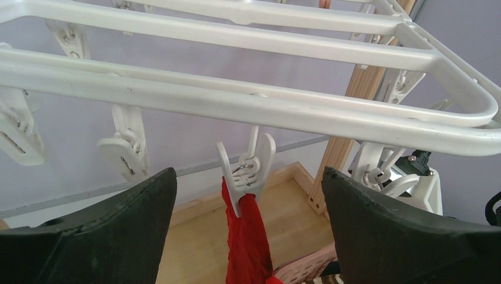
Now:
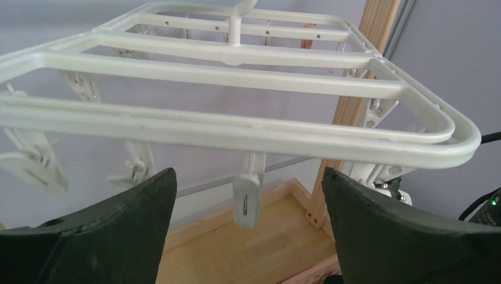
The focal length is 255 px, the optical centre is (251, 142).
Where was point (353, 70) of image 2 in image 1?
[377, 36]
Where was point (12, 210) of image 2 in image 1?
[2, 182]
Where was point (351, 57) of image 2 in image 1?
[377, 20]
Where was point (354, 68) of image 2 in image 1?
[378, 34]
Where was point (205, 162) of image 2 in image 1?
[206, 141]
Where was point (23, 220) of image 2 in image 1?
[15, 193]
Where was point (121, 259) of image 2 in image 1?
on the gripper
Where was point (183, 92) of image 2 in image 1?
[184, 65]
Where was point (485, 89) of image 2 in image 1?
out of view
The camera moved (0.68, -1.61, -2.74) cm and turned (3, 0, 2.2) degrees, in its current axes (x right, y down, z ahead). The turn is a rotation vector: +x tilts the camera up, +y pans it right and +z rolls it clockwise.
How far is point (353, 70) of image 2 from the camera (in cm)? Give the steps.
Same point in image 1: (377, 36)
Lens distortion: small
Without the rotation = (377, 36) rotated by (-3, 0, -2.2) degrees = (371, 47)
Disparity in y = 47 − 70 = -23 px
Pixels from centre = 47 − 142 = -95 px
Depth = (focal length × move down − pixels from centre × move ahead) ÷ disparity = (255 × (-1.61) − (-95) × (-2.74)) ÷ (-23) = (-410.55 − 260.3) ÷ (-23) = -670.85 ÷ (-23) = 29.2 cm
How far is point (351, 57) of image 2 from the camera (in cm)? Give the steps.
Same point in image 1: (377, 20)
Lens distortion: small
Without the rotation = (377, 20) rotated by (-3, 0, -2.2) degrees = (370, 31)
Disparity in y = 31 − 57 = -26 px
Pixels from centre = 31 − 142 = -111 px
Depth = (focal length × move down − pixels from centre × move ahead) ÷ disparity = (255 × (-1.61) − (-111) × (-2.74)) ÷ (-26) = (-410.55 − 304.14) ÷ (-26) = -714.69 ÷ (-26) = 27.5 cm
